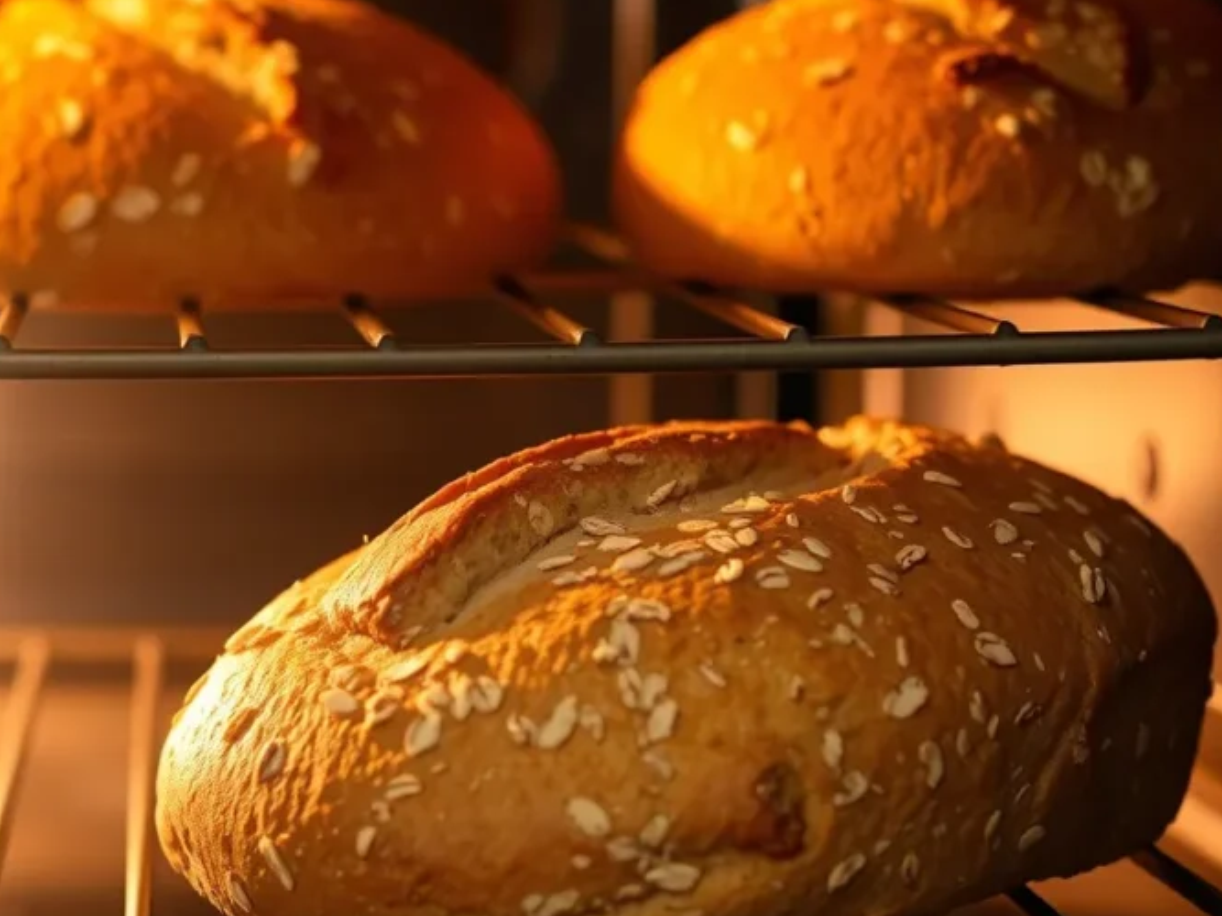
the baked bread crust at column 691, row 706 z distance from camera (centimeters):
81
